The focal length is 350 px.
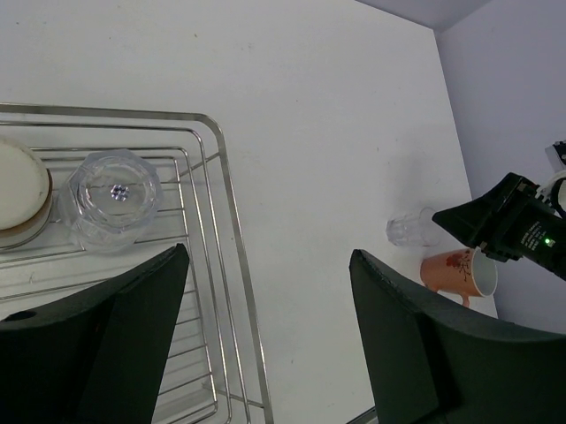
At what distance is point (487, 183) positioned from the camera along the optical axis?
0.79 metres

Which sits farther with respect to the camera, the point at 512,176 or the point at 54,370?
the point at 512,176

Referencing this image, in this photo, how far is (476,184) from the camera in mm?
806

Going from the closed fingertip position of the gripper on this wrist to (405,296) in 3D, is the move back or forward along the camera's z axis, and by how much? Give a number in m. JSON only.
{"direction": "back", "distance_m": 0.057}

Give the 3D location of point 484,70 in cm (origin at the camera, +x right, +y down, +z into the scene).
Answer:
(45.4, -32.3, 76.8)

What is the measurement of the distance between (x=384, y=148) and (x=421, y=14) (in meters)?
0.36

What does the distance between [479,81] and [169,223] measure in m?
0.76

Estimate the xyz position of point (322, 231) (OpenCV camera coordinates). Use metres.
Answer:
(0.060, 0.026, 0.514)

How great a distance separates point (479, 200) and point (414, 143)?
0.918 feet

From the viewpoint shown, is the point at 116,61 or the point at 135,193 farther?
the point at 116,61

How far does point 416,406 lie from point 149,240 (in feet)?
1.12

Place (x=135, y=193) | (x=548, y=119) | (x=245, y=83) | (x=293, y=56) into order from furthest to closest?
(x=548, y=119)
(x=293, y=56)
(x=245, y=83)
(x=135, y=193)

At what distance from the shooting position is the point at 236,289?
42.4 cm

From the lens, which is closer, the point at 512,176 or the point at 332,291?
the point at 512,176

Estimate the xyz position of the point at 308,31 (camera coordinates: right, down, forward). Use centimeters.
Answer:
(4.4, -30.3, 56.8)

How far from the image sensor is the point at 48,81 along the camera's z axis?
0.35 meters

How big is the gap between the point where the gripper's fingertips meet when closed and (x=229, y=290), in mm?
285

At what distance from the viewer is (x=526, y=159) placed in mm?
719

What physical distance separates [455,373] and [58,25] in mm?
461

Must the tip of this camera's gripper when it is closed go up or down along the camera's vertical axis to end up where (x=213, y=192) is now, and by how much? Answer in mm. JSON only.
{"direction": "up", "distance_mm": 45}

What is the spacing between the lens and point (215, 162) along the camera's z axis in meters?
0.44

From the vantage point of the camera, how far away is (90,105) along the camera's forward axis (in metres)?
0.37

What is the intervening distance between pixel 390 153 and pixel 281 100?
0.24 m

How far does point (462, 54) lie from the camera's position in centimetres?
80.3

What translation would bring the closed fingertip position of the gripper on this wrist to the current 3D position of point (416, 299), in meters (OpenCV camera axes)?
(0.041, 0.005, -0.059)

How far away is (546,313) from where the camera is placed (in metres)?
0.72

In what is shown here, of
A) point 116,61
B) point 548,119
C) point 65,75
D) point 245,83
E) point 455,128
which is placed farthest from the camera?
point 455,128
